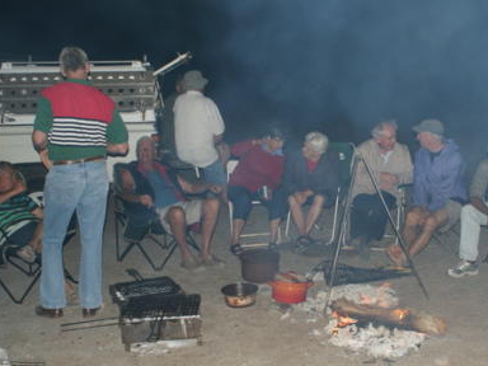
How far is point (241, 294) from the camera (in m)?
4.91
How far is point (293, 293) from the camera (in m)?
5.00
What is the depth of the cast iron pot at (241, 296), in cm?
496.3
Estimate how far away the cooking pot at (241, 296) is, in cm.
496.3
